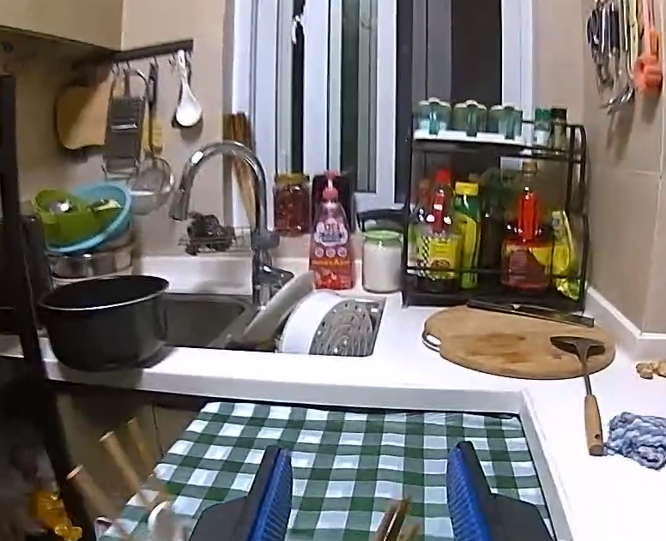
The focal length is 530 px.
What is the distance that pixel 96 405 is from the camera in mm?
851

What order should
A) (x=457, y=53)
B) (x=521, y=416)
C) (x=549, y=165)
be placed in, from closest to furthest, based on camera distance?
(x=521, y=416) < (x=549, y=165) < (x=457, y=53)

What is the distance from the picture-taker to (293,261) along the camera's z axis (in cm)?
129.9

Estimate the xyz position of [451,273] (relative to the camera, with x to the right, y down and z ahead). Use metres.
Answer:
(0.254, 0.003, 1.114)

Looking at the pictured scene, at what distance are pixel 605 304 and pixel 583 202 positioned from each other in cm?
25.2

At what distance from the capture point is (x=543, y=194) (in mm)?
1091

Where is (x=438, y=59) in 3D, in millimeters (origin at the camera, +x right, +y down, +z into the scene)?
(262, -552, 1271)

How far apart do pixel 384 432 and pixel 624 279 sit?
534mm

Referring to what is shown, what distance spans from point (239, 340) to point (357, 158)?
620mm

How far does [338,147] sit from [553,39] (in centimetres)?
62.4

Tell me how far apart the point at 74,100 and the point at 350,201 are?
0.844 meters

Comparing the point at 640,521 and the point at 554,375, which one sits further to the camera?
the point at 554,375

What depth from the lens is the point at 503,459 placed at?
0.627m

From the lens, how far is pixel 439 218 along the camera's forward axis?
43.78 inches

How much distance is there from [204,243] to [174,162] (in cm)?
30.3

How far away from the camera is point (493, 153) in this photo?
3.756ft

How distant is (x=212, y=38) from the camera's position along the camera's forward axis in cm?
126.5

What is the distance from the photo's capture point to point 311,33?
1327mm

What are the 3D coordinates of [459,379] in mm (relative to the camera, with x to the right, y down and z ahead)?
(190, 162, 763)

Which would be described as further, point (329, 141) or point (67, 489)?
point (329, 141)

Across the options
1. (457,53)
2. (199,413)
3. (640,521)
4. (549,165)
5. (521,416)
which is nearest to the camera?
(640,521)

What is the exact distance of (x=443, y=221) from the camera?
1.114 m

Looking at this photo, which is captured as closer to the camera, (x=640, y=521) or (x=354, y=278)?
(x=640, y=521)
